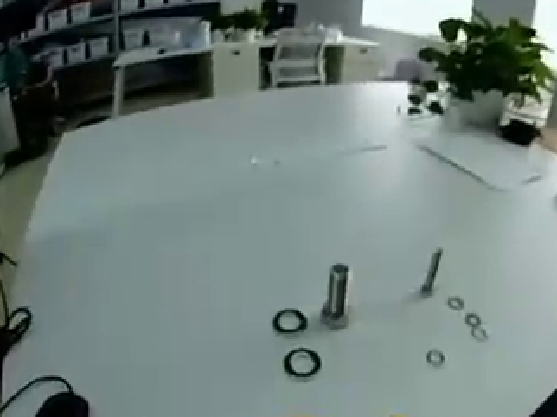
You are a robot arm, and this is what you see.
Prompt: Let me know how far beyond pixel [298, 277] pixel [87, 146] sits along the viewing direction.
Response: roughly 43.7cm

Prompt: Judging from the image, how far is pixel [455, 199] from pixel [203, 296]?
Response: roughly 44.1cm

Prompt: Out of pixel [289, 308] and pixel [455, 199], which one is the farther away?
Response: pixel [455, 199]

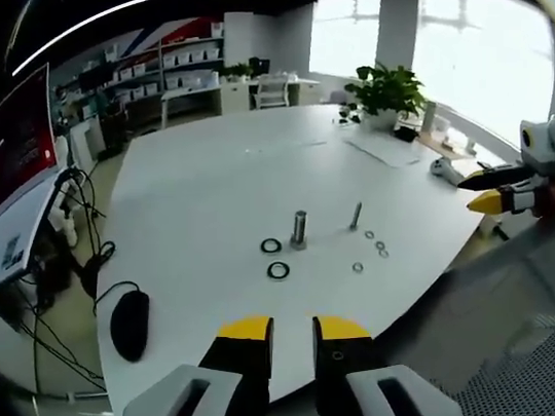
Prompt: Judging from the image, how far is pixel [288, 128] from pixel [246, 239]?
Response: roughly 63.3cm

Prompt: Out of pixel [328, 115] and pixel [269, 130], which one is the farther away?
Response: pixel [328, 115]

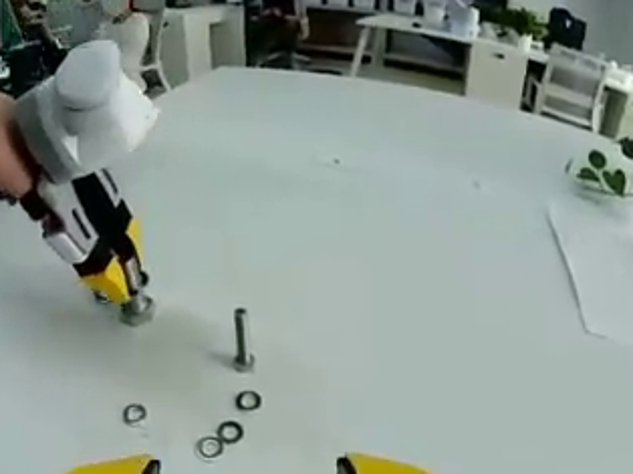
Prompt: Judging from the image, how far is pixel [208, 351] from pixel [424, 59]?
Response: roughly 528.1cm

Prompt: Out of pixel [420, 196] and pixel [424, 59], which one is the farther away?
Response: pixel [424, 59]

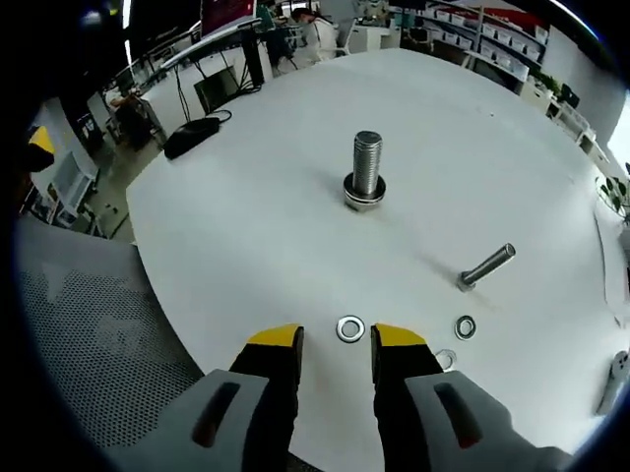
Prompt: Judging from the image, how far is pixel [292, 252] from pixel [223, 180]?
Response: roughly 13.0cm

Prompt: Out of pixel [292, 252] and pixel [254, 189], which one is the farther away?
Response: pixel [254, 189]

